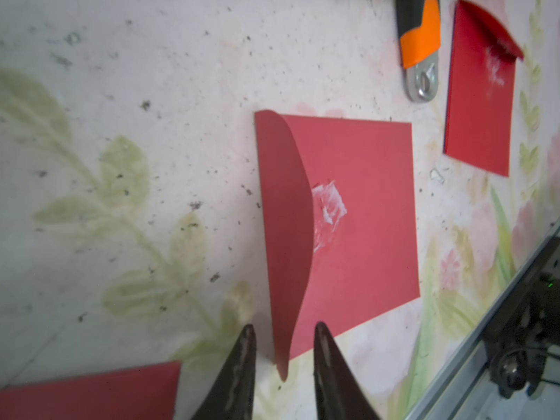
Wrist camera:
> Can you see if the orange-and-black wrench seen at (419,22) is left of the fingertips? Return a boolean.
false
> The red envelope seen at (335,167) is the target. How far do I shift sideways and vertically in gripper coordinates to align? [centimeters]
right 2.7cm and up 4.8cm
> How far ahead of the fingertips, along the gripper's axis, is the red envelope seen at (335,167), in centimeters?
around 5.8cm
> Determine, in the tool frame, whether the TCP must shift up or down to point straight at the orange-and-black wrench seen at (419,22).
up
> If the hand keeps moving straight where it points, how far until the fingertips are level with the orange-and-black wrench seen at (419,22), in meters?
around 0.103m
